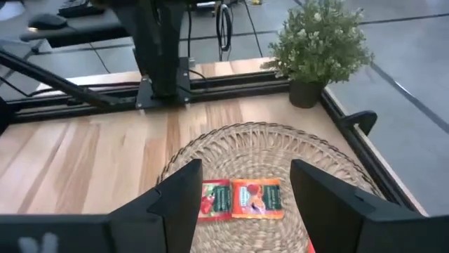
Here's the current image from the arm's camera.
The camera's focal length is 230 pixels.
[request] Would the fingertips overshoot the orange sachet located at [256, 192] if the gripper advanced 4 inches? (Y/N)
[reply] N
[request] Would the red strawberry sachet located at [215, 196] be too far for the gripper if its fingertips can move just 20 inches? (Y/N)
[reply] N
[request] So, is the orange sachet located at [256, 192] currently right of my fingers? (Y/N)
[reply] Y
